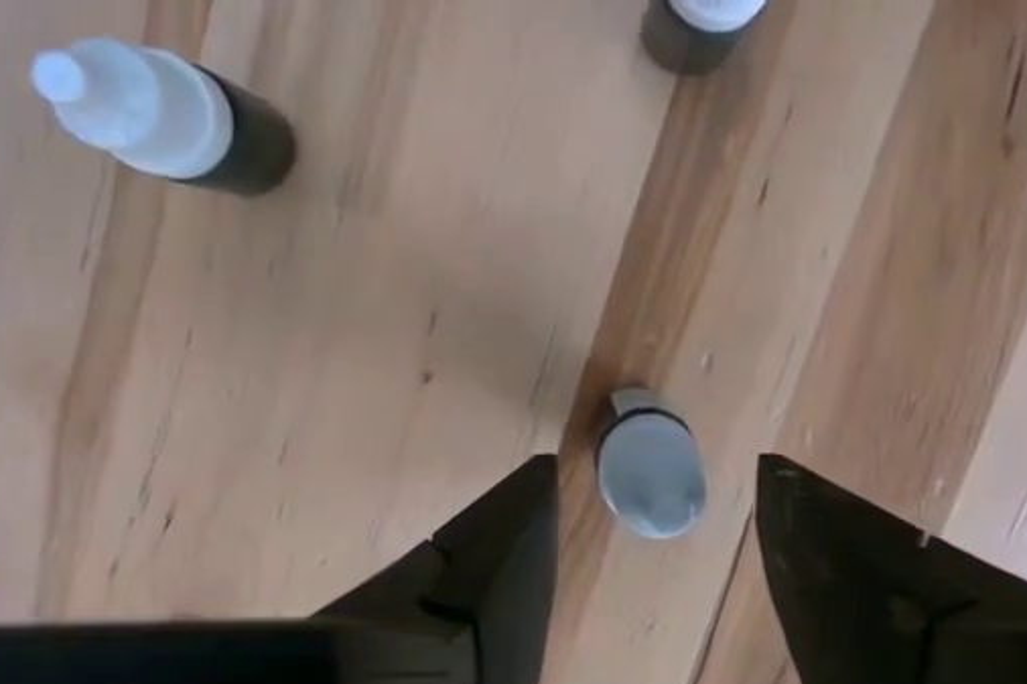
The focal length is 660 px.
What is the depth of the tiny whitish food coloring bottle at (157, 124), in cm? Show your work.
Actual span ≈ 1.7 cm
Opposite edges: (136, 167), (188, 63)
Span in the image = √((188 − 136)² + (167 − 63)²) = 116 px
Distance = focal length × actual span / span in the image = 660 × 1.7 / 116 = 9.7 cm
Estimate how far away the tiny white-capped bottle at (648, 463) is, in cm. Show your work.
Actual span ≈ 1.7 cm
Opposite edges: (597, 463), (701, 463)
Span in the image = 701 − 597 = 104 px
Distance = focal length × actual span / span in the image = 660 × 1.7 / 104 = 10.8 cm
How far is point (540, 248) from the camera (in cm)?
13.3
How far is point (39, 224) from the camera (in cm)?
12.7
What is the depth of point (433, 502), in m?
0.139
